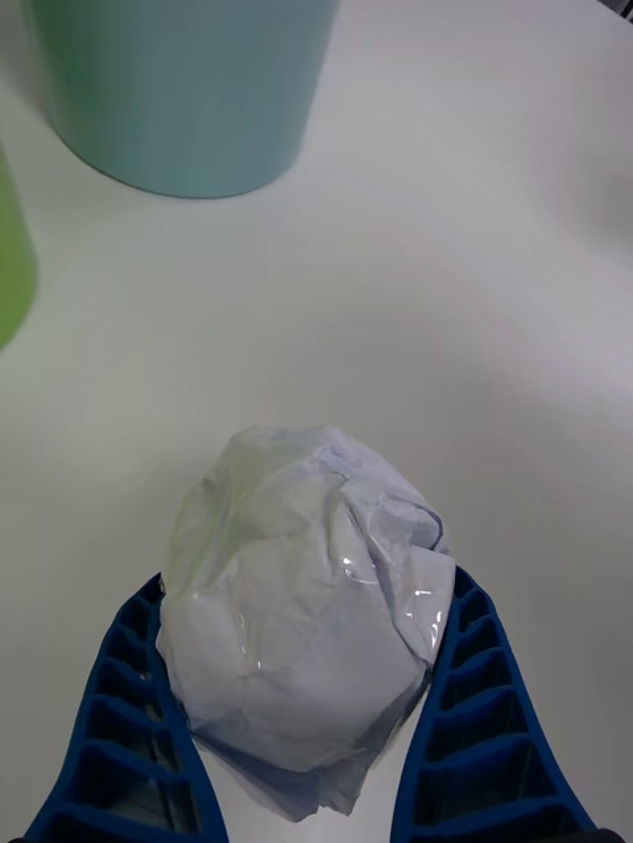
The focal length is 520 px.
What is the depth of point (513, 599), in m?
0.23
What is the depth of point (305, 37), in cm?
23.6
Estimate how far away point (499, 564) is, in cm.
23.6
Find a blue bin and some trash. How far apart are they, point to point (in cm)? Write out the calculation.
Blue bin: pixel (185, 92), depth ~ 23.2 cm
Trash: pixel (306, 601), depth ~ 9.8 cm
Difference in the image plane ~ 19.2 cm
Depth difference = 23.2 - 9.8 = 13.4 cm
Straight-line distance = sqrt(difference in the image plane**2 + depth difference**2) = sqrt(19.2**2 + 13.4**2) = 23.4 cm
